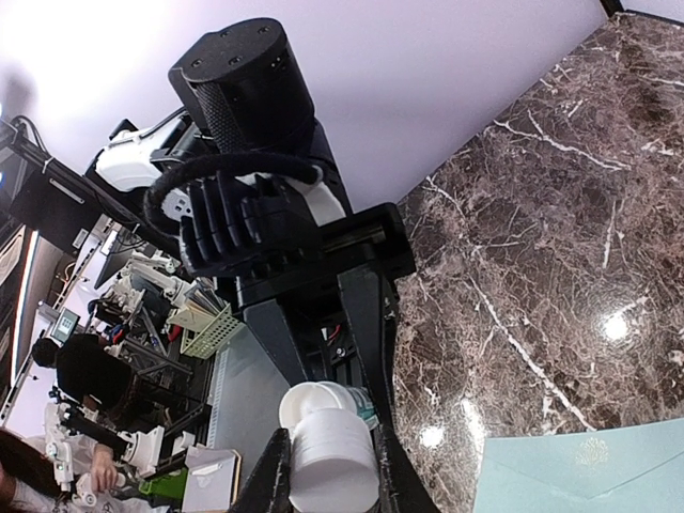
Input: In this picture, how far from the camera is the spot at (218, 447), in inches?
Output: It's 26.9 in away.
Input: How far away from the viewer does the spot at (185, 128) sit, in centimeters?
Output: That's 26.9 cm.
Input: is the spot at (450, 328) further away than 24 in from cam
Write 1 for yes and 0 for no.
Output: 0
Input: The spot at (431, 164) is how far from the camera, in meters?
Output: Around 0.671 m.
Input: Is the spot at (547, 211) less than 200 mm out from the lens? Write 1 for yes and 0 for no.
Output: 0
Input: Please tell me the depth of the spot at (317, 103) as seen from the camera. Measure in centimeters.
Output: The camera is 59.4 cm from the spot at (317, 103).
